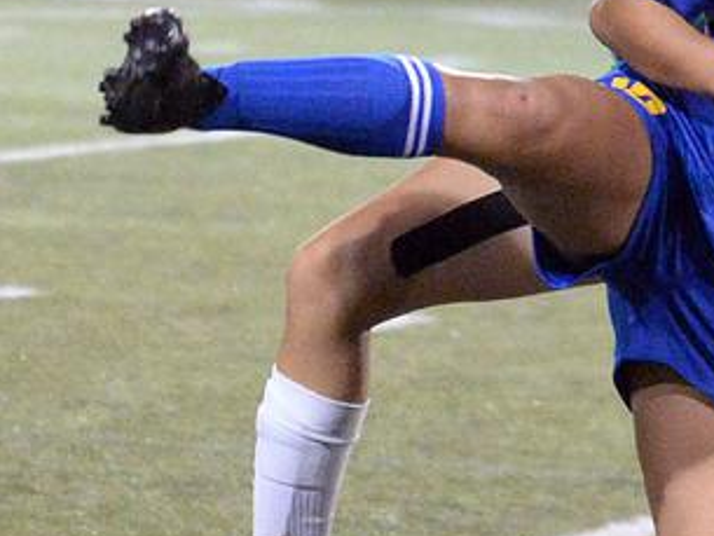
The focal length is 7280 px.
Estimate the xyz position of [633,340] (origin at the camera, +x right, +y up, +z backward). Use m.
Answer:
(0.34, -0.09, -8.97)

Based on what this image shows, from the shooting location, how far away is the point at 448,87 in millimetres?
8696

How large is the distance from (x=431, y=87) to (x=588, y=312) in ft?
39.1

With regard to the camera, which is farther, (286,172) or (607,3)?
(286,172)

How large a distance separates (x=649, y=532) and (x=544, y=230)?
18.8ft

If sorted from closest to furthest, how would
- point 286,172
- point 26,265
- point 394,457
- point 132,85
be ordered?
point 132,85, point 394,457, point 26,265, point 286,172

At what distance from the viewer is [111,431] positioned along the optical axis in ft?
53.3

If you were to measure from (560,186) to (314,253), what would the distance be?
1.25m

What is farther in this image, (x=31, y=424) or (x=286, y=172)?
(x=286, y=172)

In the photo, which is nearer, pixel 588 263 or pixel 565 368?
pixel 588 263

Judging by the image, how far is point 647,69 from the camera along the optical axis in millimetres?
8938

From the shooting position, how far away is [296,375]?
1015 cm

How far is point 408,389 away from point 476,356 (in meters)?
1.12

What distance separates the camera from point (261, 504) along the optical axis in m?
10.1

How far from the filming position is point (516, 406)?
17387 mm

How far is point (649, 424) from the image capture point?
29.4ft

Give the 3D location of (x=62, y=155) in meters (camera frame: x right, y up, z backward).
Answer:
(-1.07, 0.41, -26.48)

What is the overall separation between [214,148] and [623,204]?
1860cm

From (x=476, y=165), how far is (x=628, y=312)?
0.35 meters

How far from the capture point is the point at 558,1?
148ft

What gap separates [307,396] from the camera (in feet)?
33.2

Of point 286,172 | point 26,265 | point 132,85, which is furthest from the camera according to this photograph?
point 286,172

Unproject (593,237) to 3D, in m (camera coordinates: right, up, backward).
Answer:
(0.29, 0.04, -8.90)
